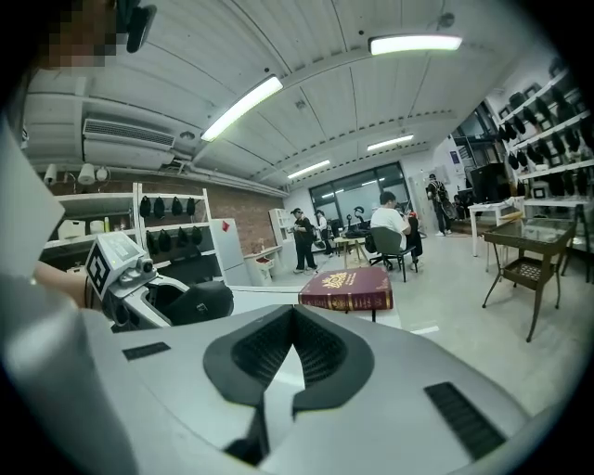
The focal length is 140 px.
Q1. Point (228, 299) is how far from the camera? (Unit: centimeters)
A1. 15.9 centimeters.

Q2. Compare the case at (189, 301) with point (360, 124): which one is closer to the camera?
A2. The case at (189, 301).

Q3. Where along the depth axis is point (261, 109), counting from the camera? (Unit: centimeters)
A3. 167.0 centimeters.

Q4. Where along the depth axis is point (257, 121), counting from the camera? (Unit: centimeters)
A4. 192.1 centimeters.

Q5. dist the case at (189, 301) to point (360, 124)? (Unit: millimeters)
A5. 3705 millimeters.

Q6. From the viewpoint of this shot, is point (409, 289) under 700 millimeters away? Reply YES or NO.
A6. NO.

